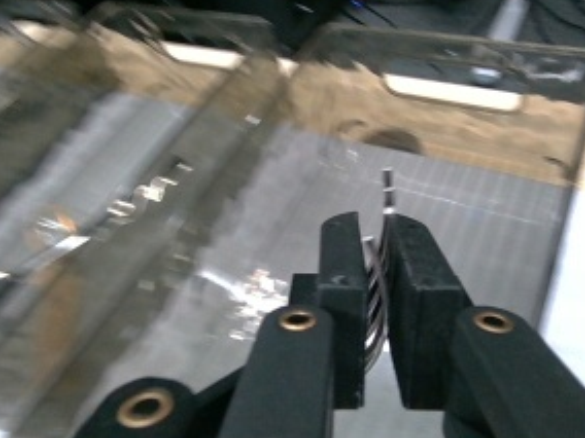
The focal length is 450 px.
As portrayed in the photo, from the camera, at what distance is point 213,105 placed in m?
0.260

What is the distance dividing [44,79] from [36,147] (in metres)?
0.053

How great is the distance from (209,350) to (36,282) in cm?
13.9

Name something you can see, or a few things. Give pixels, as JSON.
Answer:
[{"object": "bins", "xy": [95, 206]}, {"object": "metal utensil", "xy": [382, 268]}]

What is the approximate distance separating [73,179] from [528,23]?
4.716ft

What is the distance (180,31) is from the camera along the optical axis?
1.093 ft

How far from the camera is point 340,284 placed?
0.076 metres

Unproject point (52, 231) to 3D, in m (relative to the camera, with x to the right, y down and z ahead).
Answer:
(-0.169, 0.009, 0.328)

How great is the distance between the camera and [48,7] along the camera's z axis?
0.387 meters

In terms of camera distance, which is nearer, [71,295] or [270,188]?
[71,295]

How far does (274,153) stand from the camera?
0.840 feet

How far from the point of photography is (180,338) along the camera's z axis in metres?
0.232

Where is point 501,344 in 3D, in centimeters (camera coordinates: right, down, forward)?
(3.0, 1.8, 6.2)

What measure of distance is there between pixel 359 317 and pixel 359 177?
219mm

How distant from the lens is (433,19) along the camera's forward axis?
147.2cm

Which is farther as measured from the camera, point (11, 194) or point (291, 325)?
point (11, 194)

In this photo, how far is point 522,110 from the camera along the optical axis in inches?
9.49

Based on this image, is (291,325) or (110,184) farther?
(110,184)
